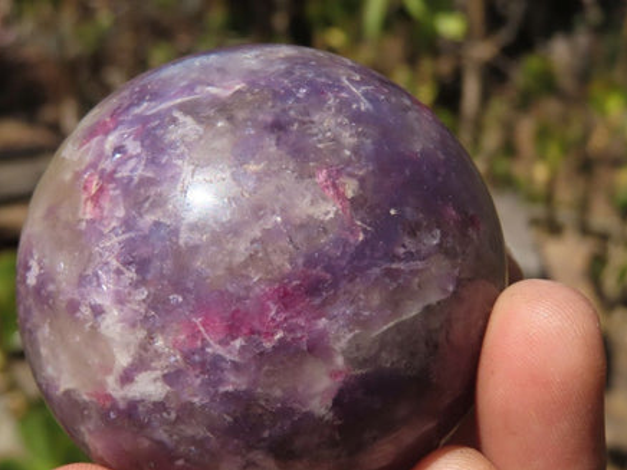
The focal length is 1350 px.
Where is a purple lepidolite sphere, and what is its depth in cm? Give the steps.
Pixel: (259, 283)
Edge pixels: (22, 326), (501, 240)
Apparent span = √((501 - 22)² + (326 - 240)²) = 487 px
True span ≈ 6.2 cm
Depth = focal length × true span / apparent span = 1350 × 6.2 / 487 = 17.2 cm
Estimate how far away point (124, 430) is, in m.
0.174
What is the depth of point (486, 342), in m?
0.180
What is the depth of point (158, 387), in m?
0.170
